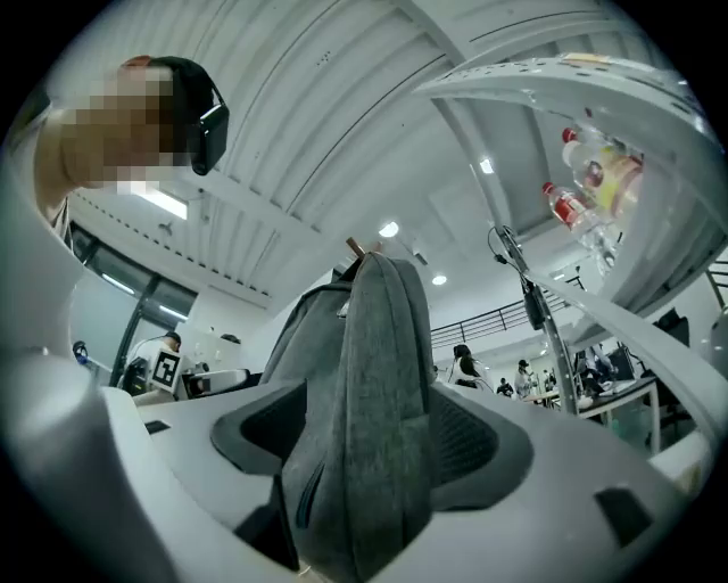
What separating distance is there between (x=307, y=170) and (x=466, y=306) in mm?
5832

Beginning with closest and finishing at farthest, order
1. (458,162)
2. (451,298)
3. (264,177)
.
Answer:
(458,162) → (264,177) → (451,298)

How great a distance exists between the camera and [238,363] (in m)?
2.030

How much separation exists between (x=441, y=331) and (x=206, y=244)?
670.6 centimetres

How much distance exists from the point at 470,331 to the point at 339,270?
4.719 meters

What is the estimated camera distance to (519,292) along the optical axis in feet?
13.944

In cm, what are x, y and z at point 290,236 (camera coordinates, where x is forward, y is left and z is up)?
(160.8, 74.2, 57.5)

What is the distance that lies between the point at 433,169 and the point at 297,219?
1347 millimetres

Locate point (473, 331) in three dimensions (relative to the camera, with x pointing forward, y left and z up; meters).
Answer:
(5.156, -3.657, -1.286)

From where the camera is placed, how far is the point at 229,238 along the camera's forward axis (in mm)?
1782

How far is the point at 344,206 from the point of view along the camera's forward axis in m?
1.522

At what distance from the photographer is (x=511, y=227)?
48.2 cm

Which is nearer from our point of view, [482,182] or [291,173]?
[482,182]

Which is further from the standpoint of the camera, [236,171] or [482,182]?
[236,171]

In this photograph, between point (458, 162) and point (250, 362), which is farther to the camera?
point (250, 362)

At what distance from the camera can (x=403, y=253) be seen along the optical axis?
4.542 m

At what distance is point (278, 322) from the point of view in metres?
2.948

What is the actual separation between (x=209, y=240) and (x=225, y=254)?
29.2cm

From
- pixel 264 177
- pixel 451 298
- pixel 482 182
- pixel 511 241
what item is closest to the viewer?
pixel 482 182

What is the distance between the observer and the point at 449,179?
1.150 m

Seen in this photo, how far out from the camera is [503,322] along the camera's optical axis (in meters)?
4.480

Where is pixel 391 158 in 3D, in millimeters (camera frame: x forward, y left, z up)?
(1140, -213, 1052)

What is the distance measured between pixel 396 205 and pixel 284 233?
108.9 cm
